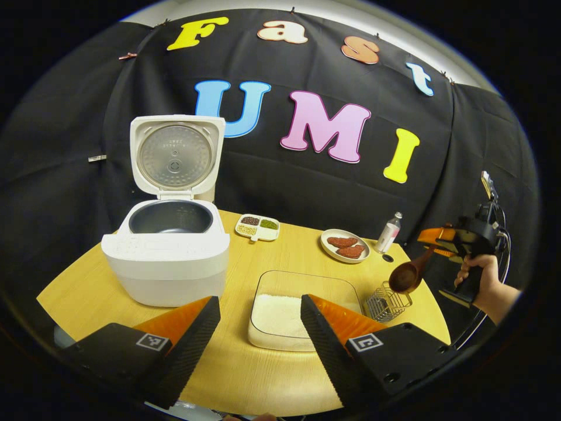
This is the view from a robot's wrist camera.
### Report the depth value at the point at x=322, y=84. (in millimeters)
599 millimeters.

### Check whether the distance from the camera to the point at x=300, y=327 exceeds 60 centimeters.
No.

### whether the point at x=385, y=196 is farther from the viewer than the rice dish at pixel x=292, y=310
Yes.

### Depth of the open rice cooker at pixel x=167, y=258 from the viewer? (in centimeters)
21.8 centimeters.

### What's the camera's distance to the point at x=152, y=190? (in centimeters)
41.2 centimeters.

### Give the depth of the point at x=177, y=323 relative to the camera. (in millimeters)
83 millimeters.

